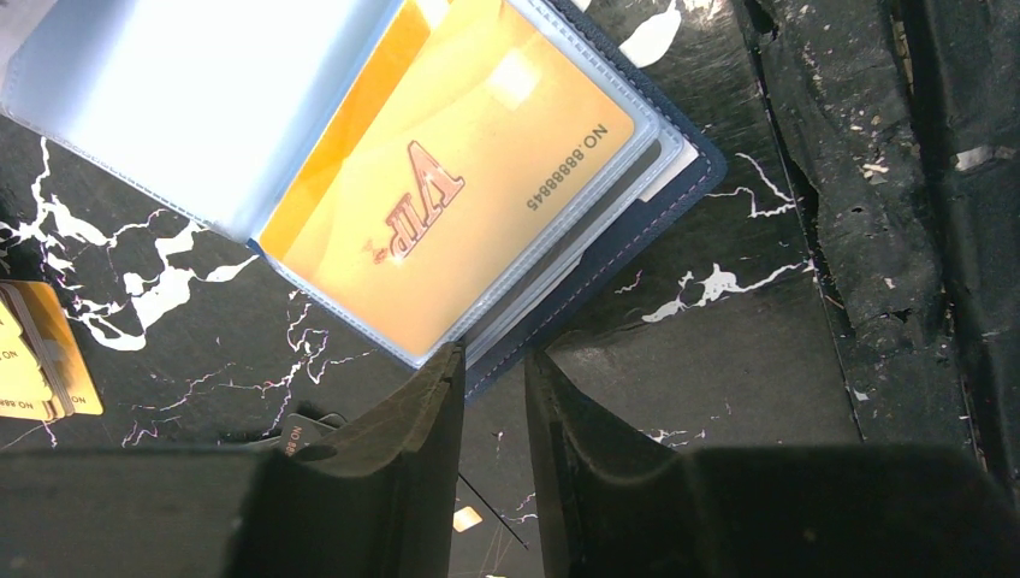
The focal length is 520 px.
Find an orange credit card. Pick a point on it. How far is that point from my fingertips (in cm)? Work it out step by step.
Where the fingertips would meet: pixel (492, 356), depth ~ 14.9 cm
Orange credit card: pixel (476, 131), depth ~ 11.6 cm
Forward = object depth - fingertip depth = 11.6 - 14.9 = -3.3 cm
Right of the fingertips ~ -0.3 cm
Down from the fingertips ~ -5.4 cm
Distance = sqrt(forward**2 + right**2 + down**2) = sqrt((-3.3)**2 + (-0.3)**2 + (-5.4)**2) = 6.3 cm
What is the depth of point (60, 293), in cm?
16.9
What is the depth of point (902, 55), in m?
0.118
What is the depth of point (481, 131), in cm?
11.6
